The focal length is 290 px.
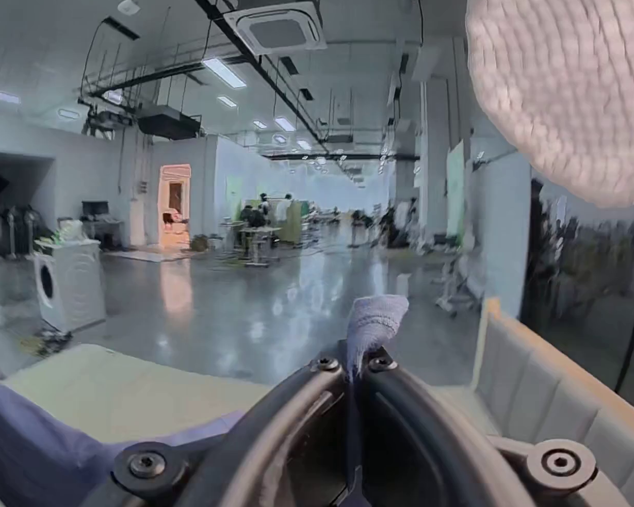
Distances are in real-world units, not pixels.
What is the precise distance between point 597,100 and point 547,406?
82.1 cm

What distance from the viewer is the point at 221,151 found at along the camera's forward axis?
705.2 cm

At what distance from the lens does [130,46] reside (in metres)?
5.091

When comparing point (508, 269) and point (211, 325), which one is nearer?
point (508, 269)

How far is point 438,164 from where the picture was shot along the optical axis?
553.4 centimetres

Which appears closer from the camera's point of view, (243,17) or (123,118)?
(243,17)

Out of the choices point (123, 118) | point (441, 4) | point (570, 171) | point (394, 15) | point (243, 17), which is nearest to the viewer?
point (570, 171)

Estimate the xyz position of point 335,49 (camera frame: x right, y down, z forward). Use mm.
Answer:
(327, -4918, 5924)

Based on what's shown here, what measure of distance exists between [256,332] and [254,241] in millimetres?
3462

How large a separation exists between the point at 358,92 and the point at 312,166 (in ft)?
8.548

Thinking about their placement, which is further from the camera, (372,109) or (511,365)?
(372,109)

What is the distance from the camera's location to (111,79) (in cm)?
582.5

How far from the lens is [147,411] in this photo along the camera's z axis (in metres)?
0.891

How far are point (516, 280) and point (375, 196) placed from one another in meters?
5.496

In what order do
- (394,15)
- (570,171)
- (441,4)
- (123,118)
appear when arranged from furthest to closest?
(123,118), (394,15), (441,4), (570,171)

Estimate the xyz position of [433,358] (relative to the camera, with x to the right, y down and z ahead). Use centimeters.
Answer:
(95.2, 91.0, 226.1)

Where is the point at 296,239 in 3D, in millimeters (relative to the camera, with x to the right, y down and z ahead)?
(-536, -366, 7553)

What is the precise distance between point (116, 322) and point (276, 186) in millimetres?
5743

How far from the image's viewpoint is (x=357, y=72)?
6.868m

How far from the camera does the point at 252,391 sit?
1.130 m

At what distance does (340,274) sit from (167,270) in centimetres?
331.7

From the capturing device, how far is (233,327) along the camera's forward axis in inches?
117.98

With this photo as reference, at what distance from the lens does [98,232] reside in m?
6.433
